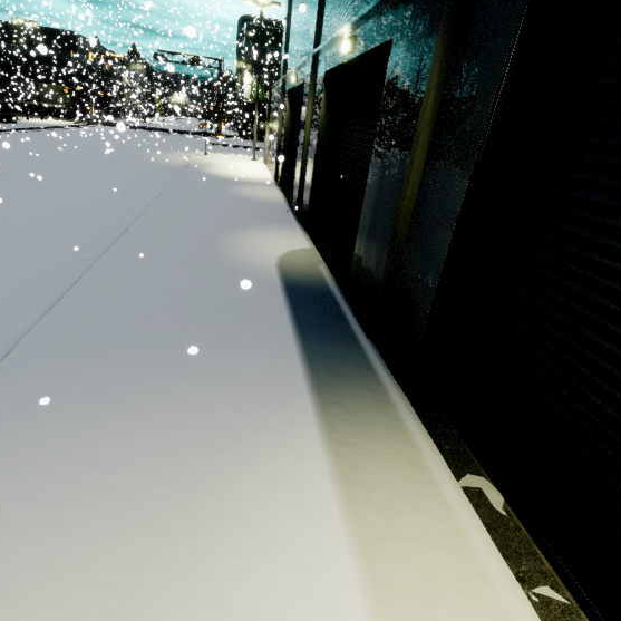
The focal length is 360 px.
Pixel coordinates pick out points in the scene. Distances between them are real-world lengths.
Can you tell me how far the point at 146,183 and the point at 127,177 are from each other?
1.53 m

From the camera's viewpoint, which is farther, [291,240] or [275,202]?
[275,202]

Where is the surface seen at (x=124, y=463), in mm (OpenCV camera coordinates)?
(-1737, 1415, 3298)

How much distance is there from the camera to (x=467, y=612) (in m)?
2.69

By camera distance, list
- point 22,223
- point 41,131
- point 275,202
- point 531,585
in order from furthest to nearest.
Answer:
point 41,131 → point 275,202 → point 22,223 → point 531,585

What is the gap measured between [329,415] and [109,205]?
11.7m

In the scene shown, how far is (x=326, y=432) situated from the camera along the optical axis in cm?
398

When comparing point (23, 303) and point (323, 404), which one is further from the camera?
point (23, 303)

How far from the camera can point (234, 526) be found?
295cm

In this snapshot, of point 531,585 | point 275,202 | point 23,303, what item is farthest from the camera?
point 275,202

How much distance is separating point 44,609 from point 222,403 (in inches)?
83.9

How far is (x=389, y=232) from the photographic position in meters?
5.11

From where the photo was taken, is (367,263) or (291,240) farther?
(291,240)

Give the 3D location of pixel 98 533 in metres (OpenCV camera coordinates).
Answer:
(-1.64, 1.72, 2.75)

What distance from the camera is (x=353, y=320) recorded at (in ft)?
20.8

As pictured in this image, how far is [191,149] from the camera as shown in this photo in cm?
3172

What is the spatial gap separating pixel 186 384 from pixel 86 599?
2.19 meters

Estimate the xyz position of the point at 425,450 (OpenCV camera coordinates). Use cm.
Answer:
(122, 150, 394)

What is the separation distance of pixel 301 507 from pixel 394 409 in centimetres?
174

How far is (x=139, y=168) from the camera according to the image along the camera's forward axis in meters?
19.4

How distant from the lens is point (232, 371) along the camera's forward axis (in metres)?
4.64

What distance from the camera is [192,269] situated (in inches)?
292

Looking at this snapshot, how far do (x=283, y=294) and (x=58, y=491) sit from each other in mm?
4589
